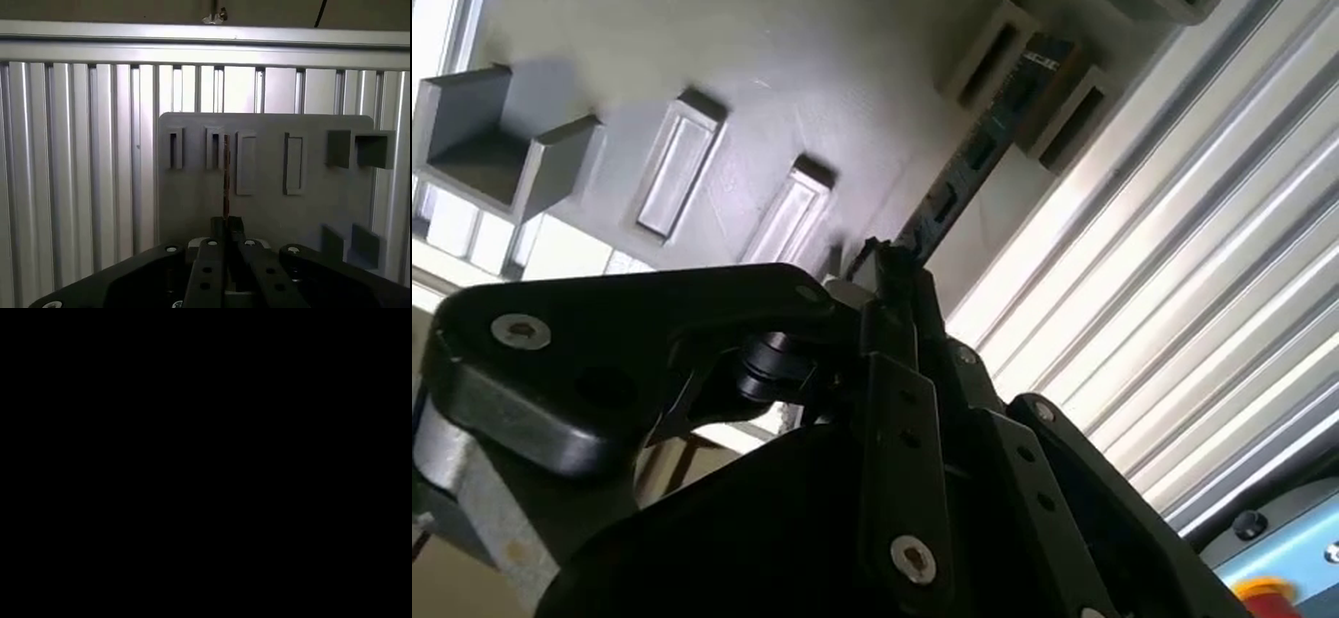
**Tell me if the point at (354, 54) is beyond 10 centimeters from the camera.**
Yes.

**How far away does the point at (167, 109) sit from the point where this was shot? Reply in plain English.**
The distance between the camera and the point at (167, 109) comes out to 24.0 centimeters.

**What's the camera depth reading for the point at (132, 107)? Reply in plain English.**
The estimated depth of the point at (132, 107) from the camera is 24.0 centimeters.

